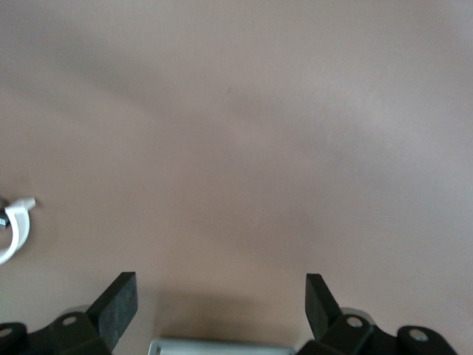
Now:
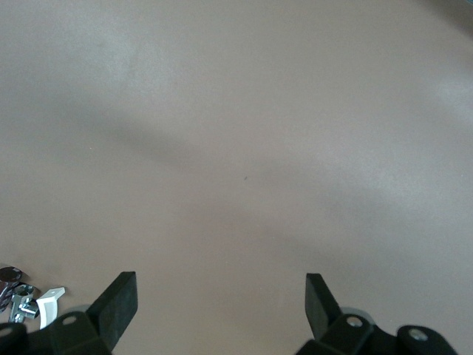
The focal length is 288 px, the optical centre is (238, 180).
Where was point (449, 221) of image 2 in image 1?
[429, 151]
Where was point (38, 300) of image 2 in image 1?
[7, 210]
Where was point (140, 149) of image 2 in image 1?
[111, 47]
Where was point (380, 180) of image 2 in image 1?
[371, 103]
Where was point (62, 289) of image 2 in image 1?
[32, 199]
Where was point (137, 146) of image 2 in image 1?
[108, 44]
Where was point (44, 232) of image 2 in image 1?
[5, 139]
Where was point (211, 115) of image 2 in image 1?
[195, 12]
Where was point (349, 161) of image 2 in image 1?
[342, 80]
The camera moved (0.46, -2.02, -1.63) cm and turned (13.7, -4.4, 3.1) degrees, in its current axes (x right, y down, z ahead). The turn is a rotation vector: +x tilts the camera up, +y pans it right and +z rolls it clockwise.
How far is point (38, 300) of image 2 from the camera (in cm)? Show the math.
In image 1: (7, 210)
Lens distortion: small
Without the rotation = (7, 210) rotated by (-13.7, 4.4, -3.1) degrees = (33, 291)
Shift in y = 291 - 300 = -9 px, too small to triangulate
Depth by eye: about 38.7 cm
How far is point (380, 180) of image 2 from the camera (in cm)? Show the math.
In image 1: (371, 103)
Lens distortion: small
Without the rotation = (371, 103) rotated by (-13.7, 4.4, -3.1) degrees = (391, 164)
Shift in y = 164 - 180 = -16 px
Pixels from centre = 164 - 180 = -16 px
Depth = (focal length * move down - pixels from centre * move ahead) / shift = (288 * (-2.02) - (-16) * (-1.63)) / (-16) = (-581.76 - 26.08) / (-16) = -607.84 / (-16) = 38.0 cm
